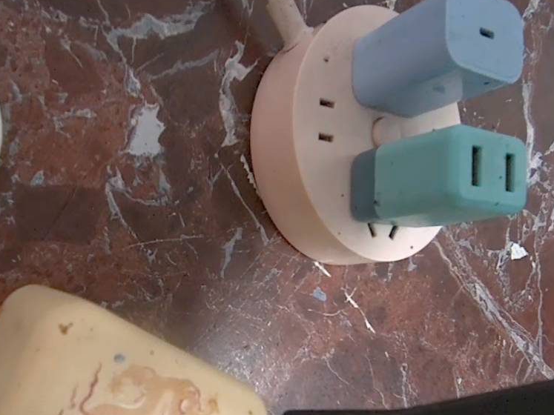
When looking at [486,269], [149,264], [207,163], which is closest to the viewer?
[149,264]

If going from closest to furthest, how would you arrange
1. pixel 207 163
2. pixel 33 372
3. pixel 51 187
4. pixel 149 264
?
pixel 33 372 → pixel 51 187 → pixel 149 264 → pixel 207 163

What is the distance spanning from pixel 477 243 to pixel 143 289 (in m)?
0.210

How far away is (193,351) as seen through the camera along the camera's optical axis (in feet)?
0.646

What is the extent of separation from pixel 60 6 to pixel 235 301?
12.6cm

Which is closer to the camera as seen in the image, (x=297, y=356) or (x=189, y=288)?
(x=189, y=288)

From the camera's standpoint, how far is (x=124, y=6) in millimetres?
196

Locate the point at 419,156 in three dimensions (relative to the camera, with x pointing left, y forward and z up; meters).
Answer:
(-0.046, 0.193, 0.015)

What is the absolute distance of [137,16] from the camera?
0.199m

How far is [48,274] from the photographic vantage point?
0.538 feet

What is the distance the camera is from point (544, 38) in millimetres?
378

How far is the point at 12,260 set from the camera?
0.157 m

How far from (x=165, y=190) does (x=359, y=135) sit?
3.26 inches

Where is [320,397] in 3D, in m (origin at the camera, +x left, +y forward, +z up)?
(-0.019, 0.235, -0.085)

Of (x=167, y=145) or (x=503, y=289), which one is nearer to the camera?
(x=167, y=145)

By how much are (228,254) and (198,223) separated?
0.062 feet

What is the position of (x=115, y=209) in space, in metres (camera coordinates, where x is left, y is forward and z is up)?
(0.062, 0.183, -0.001)

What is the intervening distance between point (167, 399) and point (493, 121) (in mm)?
294

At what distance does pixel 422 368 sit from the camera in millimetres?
281

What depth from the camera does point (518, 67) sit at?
0.215 meters

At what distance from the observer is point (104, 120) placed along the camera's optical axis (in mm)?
185

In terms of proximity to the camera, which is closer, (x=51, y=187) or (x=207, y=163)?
(x=51, y=187)

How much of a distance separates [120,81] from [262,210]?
7.9cm
